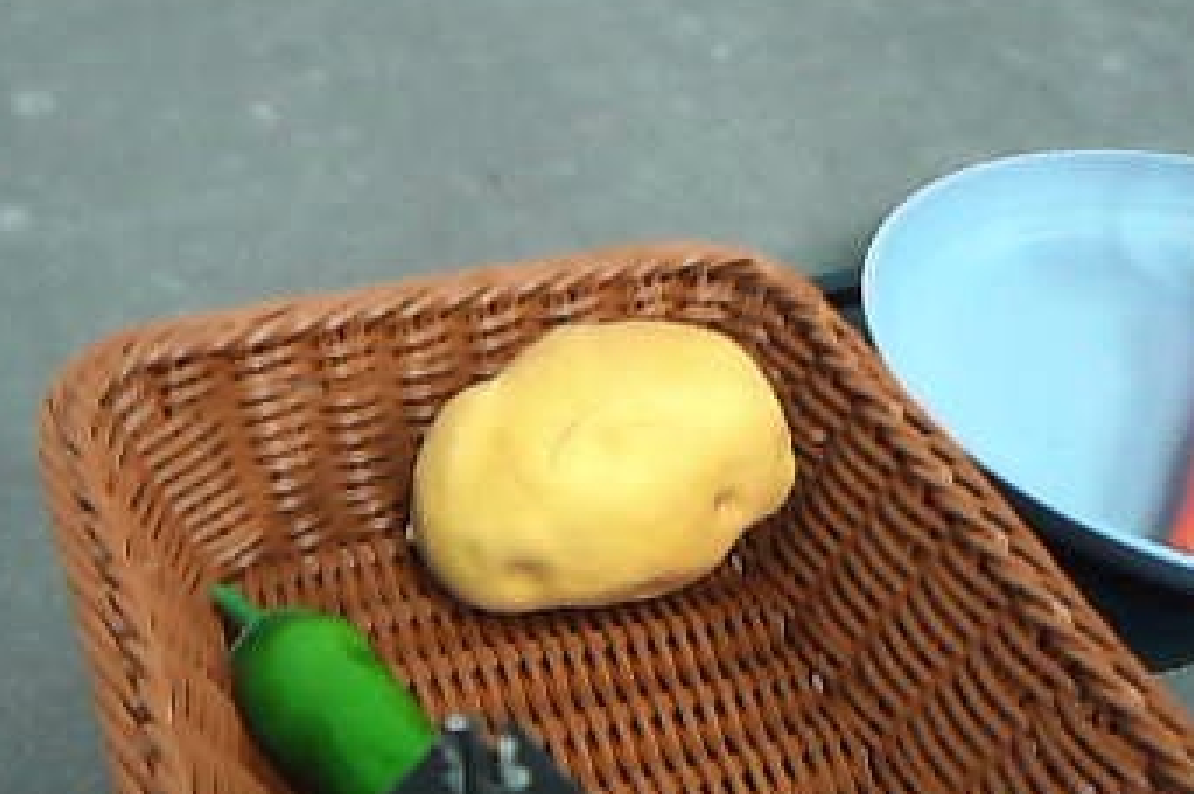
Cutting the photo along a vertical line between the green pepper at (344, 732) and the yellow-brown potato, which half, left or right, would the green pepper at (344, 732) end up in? left
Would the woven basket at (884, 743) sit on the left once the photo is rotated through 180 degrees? yes
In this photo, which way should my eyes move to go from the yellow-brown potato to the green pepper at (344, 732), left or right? left
